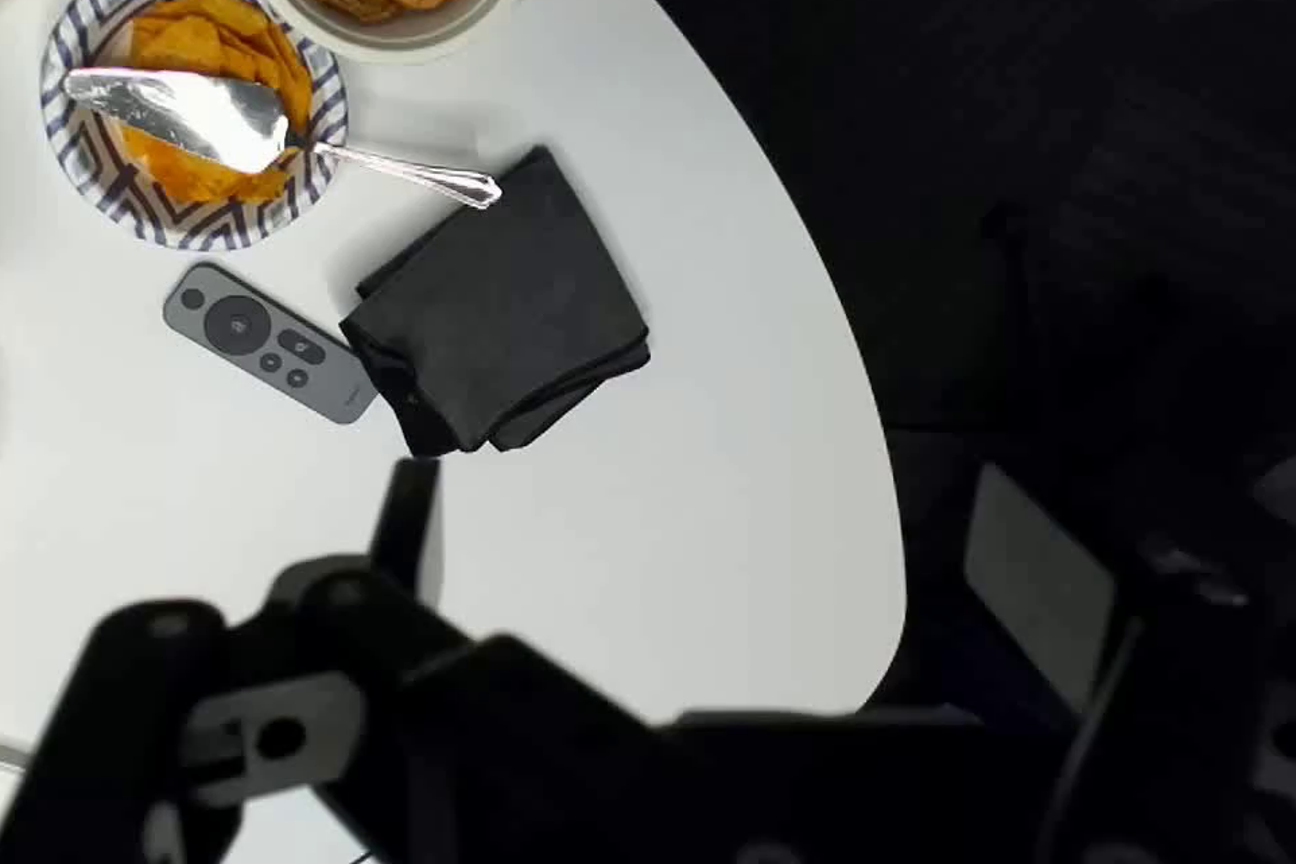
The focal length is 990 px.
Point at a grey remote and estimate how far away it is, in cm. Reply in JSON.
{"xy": [268, 343], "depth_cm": 61.0}
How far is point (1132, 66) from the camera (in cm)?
149.8
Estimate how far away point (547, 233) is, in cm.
61.7
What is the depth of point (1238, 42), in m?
1.52
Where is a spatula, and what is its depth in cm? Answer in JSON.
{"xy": [187, 116], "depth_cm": 52.7}
